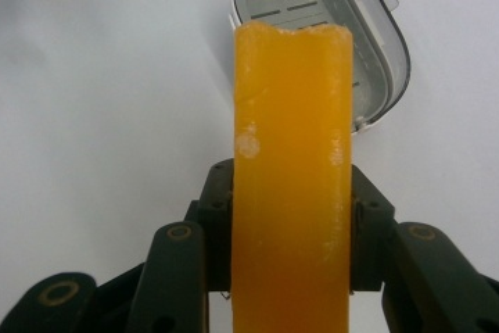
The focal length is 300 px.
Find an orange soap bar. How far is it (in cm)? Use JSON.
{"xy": [294, 64], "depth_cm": 7.2}
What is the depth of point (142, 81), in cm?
23.2
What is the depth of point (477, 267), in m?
0.22
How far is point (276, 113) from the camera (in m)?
0.07
